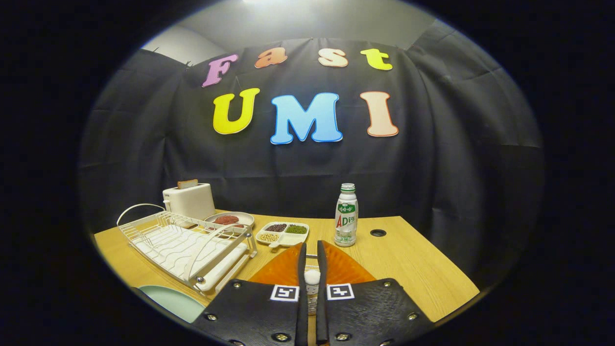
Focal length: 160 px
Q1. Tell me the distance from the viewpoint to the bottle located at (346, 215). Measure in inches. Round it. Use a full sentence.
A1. The bottle located at (346, 215) lies at roughly 15 inches from the camera.

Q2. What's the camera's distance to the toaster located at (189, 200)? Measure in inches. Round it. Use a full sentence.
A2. The toaster located at (189, 200) has a depth from the camera of 19 inches.

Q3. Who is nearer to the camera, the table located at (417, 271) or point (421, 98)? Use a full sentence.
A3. Between the table located at (417, 271) and point (421, 98), the one that comes first in depth is the table located at (417, 271).

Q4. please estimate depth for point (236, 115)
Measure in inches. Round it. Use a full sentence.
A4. From the viewpoint of this photo, point (236, 115) is 30 inches away.

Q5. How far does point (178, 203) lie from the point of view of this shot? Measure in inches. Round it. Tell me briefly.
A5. Looking through the camera, point (178, 203) is about 17 inches away.

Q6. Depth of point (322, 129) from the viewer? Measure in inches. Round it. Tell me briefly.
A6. The depth at point (322, 129) is 29 inches.

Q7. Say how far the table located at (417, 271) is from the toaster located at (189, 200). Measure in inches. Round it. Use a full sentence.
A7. The table located at (417, 271) and the toaster located at (189, 200) sit about 29 inches from each other.

